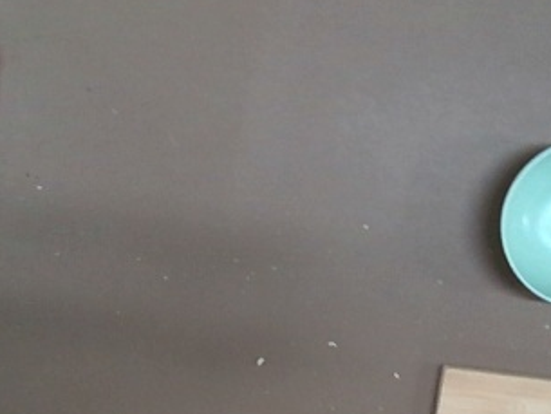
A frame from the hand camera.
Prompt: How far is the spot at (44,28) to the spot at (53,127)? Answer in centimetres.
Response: 8.3

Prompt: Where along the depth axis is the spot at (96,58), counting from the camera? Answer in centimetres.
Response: 62.5

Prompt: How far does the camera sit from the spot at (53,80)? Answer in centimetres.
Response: 63.0

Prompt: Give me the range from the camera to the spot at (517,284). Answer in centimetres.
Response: 59.5

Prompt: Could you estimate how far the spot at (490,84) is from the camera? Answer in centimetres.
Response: 59.3

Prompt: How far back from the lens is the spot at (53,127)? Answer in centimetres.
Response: 63.1

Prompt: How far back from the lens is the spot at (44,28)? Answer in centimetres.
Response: 62.9

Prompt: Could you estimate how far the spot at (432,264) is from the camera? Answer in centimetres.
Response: 60.2

